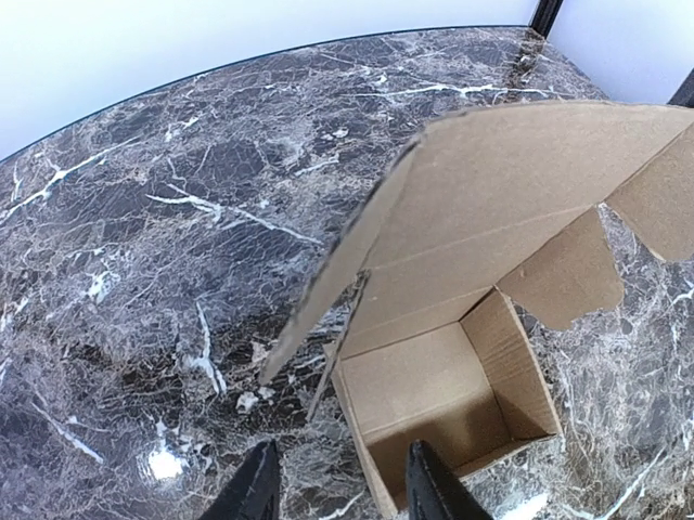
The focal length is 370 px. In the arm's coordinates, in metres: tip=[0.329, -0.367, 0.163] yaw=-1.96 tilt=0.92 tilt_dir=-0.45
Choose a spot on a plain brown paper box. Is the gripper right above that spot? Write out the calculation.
Plain brown paper box: pixel (451, 341)
Going straight down, the gripper lands at: (329, 451)
Gap right in the picture ≈ 0.088 m
Gap up in the picture ≈ 0.074 m
Picture right, in the arm's axes = (cos(yaw), sin(yaw)) = (cos(-1.96), sin(-1.96)) = (-0.379, -0.925)
Picture up, in the arm's axes = (-sin(yaw), cos(yaw)) = (0.925, -0.379)
Move = gap right × picture right + gap up × picture up = 0.088 × (-0.379, -0.925) + 0.074 × (0.925, -0.379) = (0.035, -0.109) m
New position = tip + move = (0.329, -0.367) + (0.035, -0.109) = (0.364, -0.476) m
Distance to move = √(0.035² + (-0.109)²) = 0.114 m
Lined up (within 0.02 m)? 0.114 ≥ 0.02, so no
